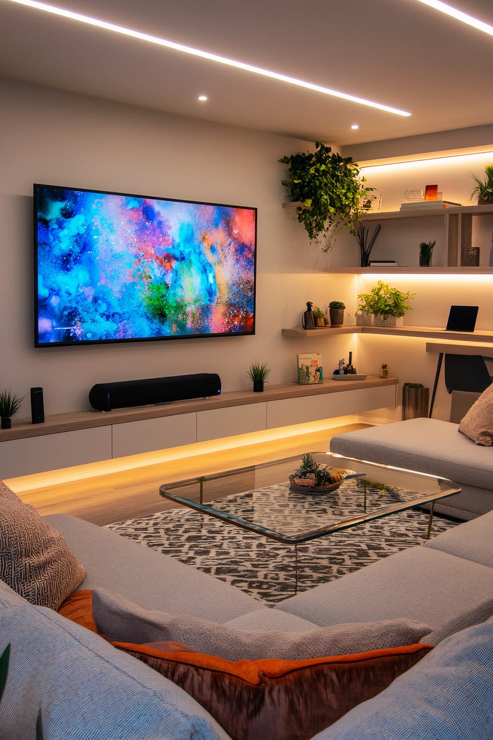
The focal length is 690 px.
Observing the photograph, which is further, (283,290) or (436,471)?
(283,290)

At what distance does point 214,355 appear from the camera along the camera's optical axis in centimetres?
559

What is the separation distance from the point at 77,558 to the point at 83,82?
10.2 ft

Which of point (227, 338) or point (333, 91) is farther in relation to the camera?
point (227, 338)

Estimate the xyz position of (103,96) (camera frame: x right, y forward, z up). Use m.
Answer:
(-0.95, 4.58, 1.82)

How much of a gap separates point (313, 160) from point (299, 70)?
2.01 meters

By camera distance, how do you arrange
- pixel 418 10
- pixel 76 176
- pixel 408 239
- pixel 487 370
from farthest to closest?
pixel 408 239
pixel 487 370
pixel 76 176
pixel 418 10

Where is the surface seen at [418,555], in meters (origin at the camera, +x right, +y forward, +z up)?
(0.60, 2.43, -0.65)

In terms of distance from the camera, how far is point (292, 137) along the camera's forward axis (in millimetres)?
5980

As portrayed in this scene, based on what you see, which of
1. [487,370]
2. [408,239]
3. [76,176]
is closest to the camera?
[76,176]

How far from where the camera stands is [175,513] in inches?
159

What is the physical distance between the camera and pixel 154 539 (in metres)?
3.60

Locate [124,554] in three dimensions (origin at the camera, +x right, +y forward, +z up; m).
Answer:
(-0.42, 2.37, -0.63)

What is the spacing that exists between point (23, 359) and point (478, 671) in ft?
12.9

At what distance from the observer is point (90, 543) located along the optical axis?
2468 mm

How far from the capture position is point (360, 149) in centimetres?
627

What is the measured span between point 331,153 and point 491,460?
3657mm

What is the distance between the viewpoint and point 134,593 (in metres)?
2.05

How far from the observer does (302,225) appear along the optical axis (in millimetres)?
6195

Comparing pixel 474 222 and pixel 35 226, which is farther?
pixel 474 222

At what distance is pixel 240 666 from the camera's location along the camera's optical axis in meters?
1.08

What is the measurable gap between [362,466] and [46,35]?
2.71m

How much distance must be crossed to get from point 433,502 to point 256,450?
258 cm
